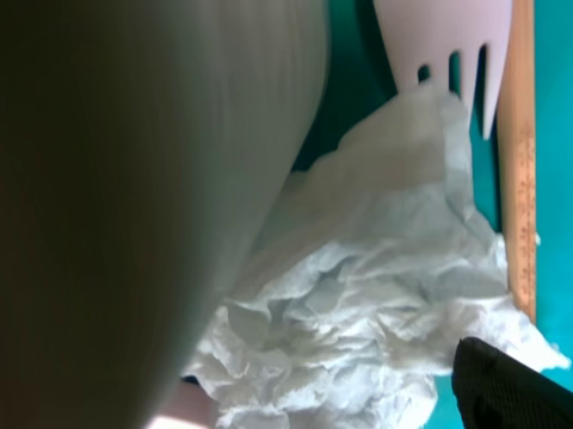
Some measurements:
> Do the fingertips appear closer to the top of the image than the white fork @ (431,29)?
No
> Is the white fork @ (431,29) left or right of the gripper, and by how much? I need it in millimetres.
Right: 28 millimetres
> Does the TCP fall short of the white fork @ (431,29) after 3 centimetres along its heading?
No
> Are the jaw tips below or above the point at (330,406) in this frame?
Above
